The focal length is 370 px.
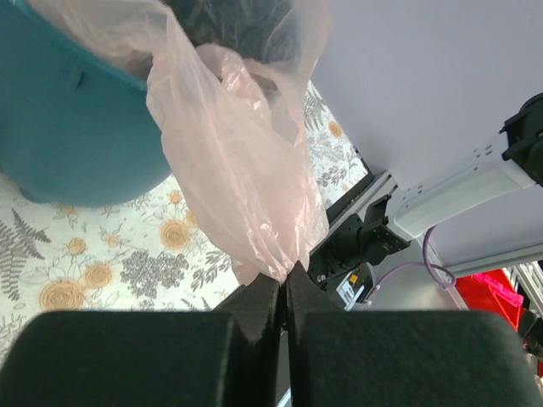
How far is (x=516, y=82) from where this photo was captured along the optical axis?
649mm

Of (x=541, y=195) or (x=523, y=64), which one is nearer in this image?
(x=523, y=64)

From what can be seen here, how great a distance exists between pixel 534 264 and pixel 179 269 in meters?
1.266

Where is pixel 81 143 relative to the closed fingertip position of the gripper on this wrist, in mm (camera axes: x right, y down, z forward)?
(-143, -64, 121)

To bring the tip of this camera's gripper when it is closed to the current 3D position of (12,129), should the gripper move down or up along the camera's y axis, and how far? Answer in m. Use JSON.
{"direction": "up", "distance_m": 0.076}

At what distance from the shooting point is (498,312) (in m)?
0.838

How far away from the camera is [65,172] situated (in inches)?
12.41

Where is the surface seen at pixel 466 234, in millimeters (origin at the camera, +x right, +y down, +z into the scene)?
(460, 73, 834)

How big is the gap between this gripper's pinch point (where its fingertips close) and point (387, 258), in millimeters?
652

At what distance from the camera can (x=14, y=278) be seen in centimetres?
36.8

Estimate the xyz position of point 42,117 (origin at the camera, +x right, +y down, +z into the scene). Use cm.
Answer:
(-15.3, -5.8, 25.2)

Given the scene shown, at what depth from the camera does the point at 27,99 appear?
9.51 inches

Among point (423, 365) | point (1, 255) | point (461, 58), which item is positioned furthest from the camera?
point (461, 58)

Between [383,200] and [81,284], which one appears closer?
[81,284]

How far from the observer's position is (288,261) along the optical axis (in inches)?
4.98

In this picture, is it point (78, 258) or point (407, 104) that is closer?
point (78, 258)

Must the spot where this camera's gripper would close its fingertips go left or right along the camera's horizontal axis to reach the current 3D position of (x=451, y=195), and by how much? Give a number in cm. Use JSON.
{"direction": "right", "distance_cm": 22.4}

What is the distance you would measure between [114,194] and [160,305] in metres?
0.152

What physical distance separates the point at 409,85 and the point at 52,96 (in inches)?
28.06

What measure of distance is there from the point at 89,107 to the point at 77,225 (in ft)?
0.766

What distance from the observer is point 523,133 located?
0.382m

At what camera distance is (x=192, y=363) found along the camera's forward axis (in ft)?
0.107

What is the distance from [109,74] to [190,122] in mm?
92

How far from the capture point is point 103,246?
1.404 feet

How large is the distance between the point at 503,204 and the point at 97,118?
2.632 feet

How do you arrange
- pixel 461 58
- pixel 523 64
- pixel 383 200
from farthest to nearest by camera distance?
pixel 461 58 > pixel 523 64 > pixel 383 200

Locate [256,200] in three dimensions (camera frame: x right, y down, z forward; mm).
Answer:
(-5, -1, 128)
